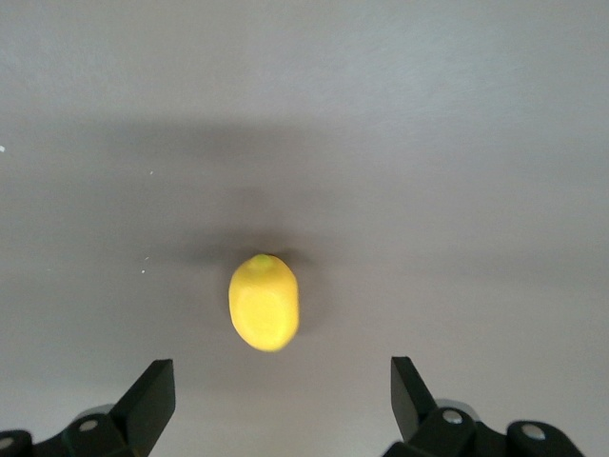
The span of the lemon from edge to edge is 6 cm.
Physically, the lemon is about 8 cm in length.
The lemon has a depth from the camera of 30 cm.
